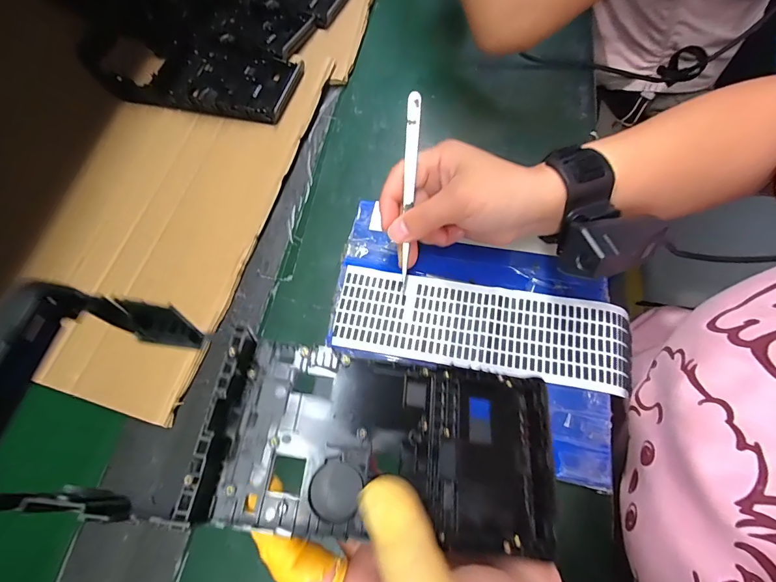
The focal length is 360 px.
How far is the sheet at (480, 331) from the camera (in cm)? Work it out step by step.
Edges: (336, 301), (630, 352)
Physical size across the view: about 22.2 cm
Size in the image = sqrt((630 - 336)^2 + (352 - 301)^2) = 298 px
Depth = focal length * physical size / size in the image = 360 * 22.2 / 298 = 26.8 cm
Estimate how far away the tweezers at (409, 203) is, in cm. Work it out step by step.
Edges: (414, 90), (403, 290)
Physical size across the view: about 14.3 cm
Size in the image = sqrt((414 - 403)^2 + (290 - 90)^2) = 200 px
Depth = focal length * physical size / size in the image = 360 * 14.3 / 200 = 25.7 cm
